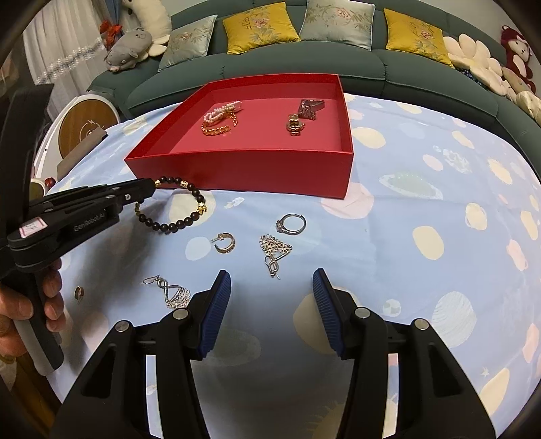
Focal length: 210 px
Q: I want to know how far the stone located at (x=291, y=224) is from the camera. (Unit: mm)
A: 169
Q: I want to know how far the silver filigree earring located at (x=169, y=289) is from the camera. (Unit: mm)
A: 149
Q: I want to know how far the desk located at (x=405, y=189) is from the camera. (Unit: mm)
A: 173
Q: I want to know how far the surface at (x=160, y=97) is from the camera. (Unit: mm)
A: 856
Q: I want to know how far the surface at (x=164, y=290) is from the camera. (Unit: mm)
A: 148
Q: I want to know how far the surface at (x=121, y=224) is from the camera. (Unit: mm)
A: 202
